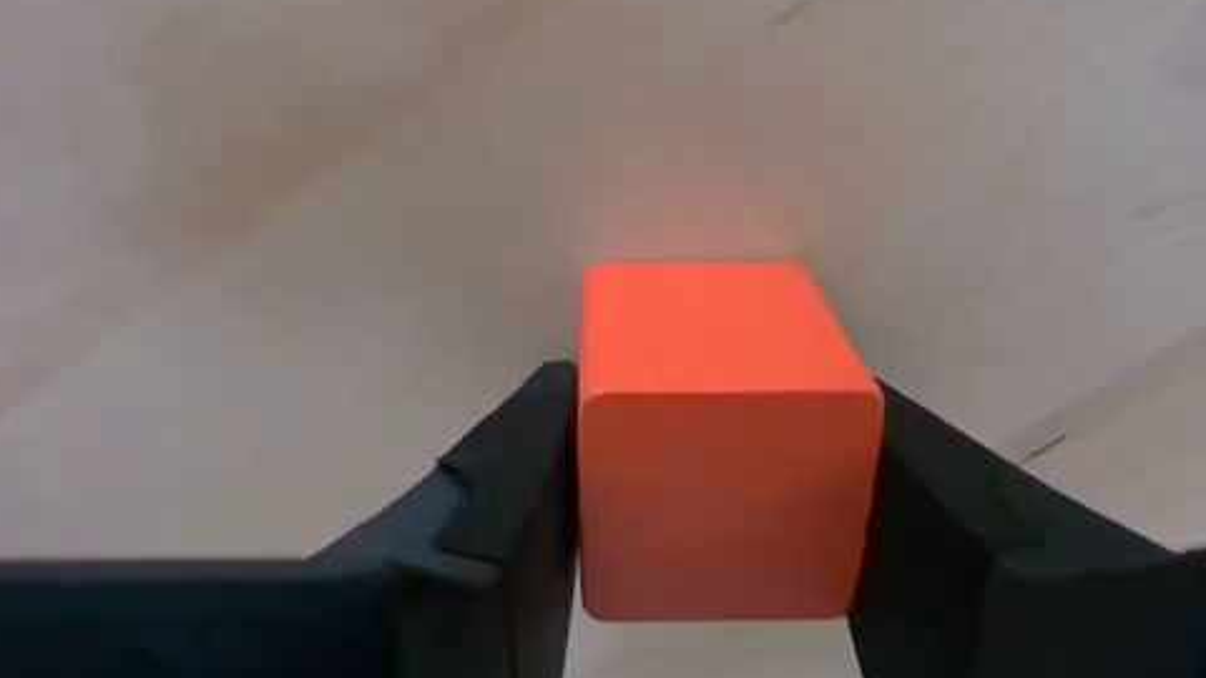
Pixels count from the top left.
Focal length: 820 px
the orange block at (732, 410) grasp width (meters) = 0.03
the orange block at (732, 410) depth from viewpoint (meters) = 0.08
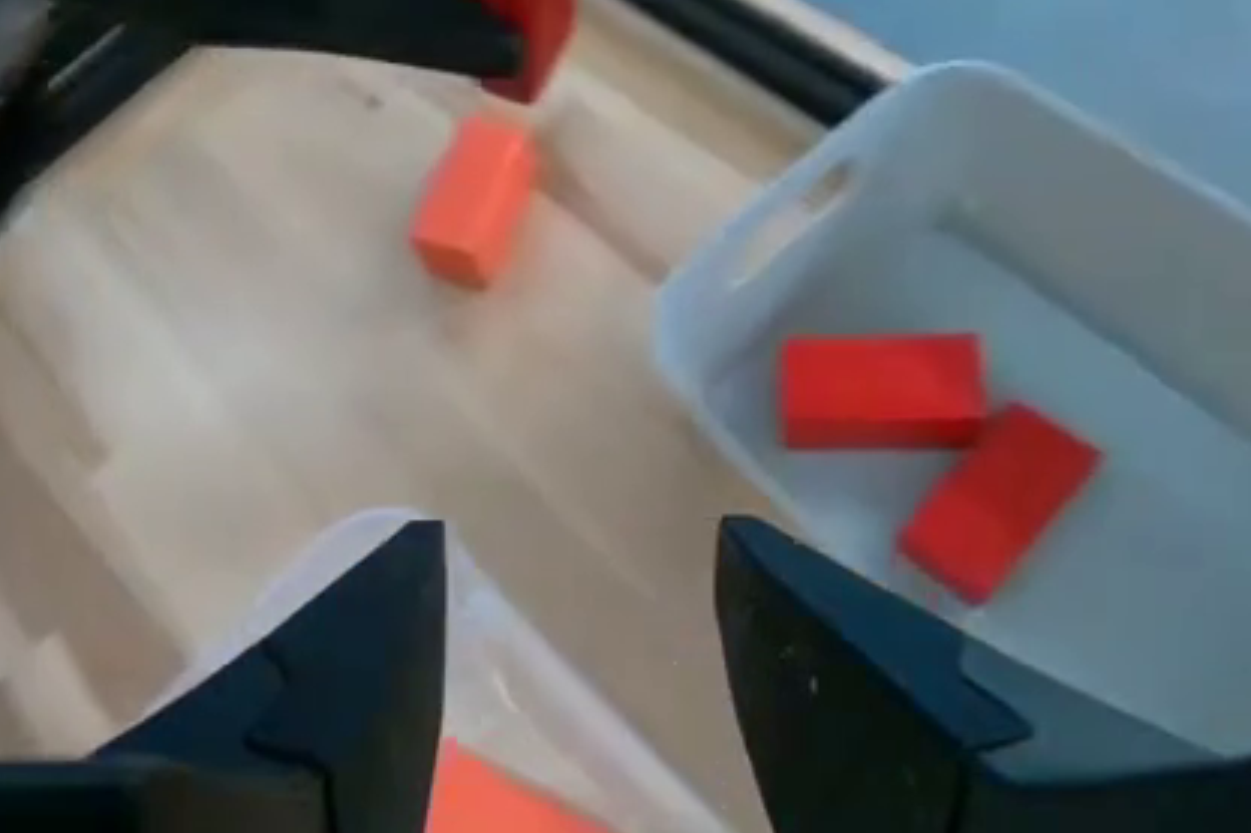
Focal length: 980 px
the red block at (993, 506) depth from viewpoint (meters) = 0.30
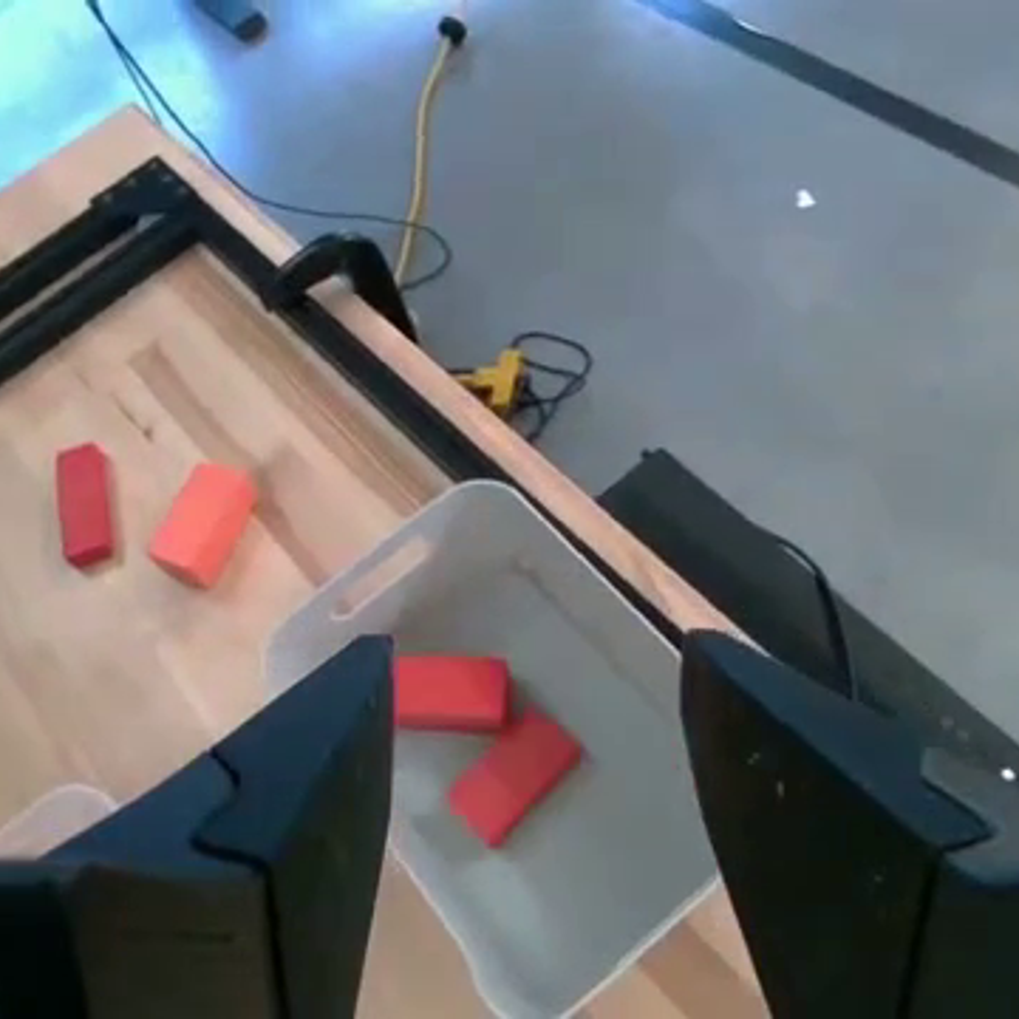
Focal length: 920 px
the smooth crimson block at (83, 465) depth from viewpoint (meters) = 0.55
